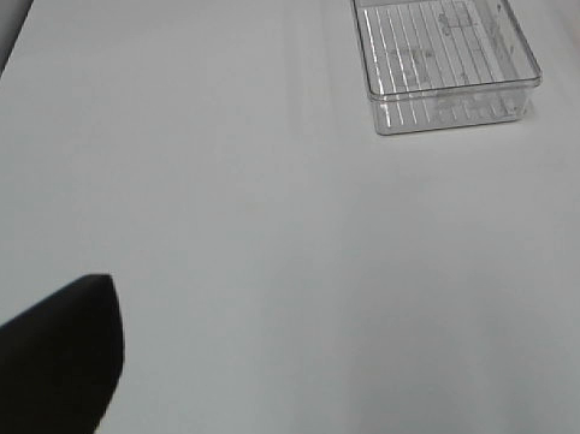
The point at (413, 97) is 41 millimetres above the table.
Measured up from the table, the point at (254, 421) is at 0 millimetres.
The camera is 356 millimetres above the table.
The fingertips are 244 millimetres off the table.
